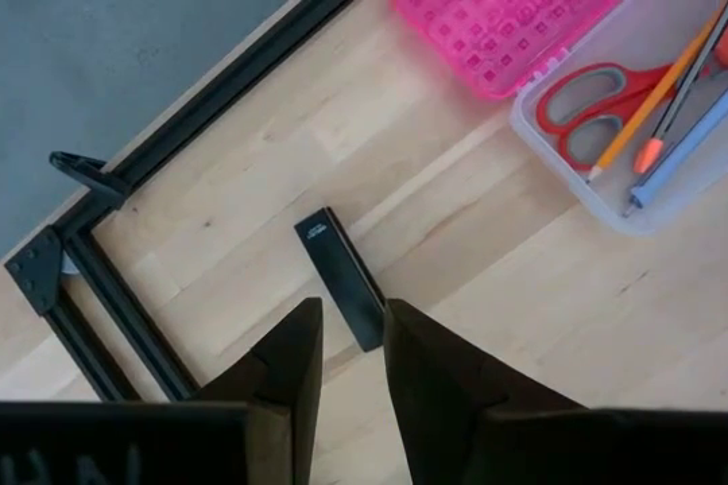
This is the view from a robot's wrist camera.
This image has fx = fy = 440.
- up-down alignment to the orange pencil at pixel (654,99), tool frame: Up by 1.9 inches
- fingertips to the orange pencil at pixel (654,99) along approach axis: 9.6 inches
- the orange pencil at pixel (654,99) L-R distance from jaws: Right by 9.5 inches
